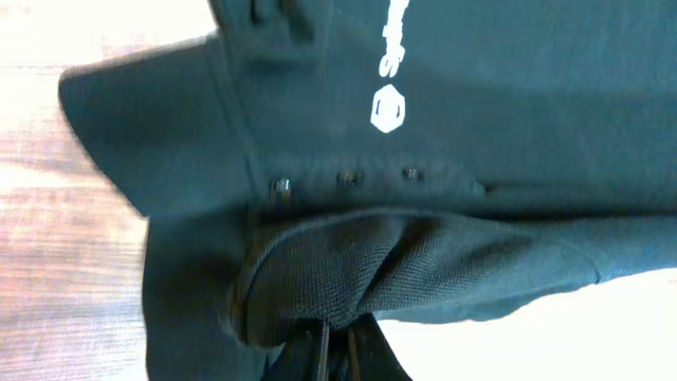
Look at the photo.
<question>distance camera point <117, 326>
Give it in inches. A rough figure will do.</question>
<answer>7 in</answer>
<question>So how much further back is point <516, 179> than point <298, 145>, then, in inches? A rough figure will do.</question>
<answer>2 in</answer>
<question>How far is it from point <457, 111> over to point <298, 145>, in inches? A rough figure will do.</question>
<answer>4 in</answer>
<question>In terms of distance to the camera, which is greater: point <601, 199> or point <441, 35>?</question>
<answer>point <601, 199></answer>
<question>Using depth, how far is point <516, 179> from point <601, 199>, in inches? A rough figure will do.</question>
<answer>3 in</answer>
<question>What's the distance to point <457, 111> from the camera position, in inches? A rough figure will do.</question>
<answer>9 in</answer>
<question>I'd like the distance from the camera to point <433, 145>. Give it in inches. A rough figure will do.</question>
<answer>8 in</answer>
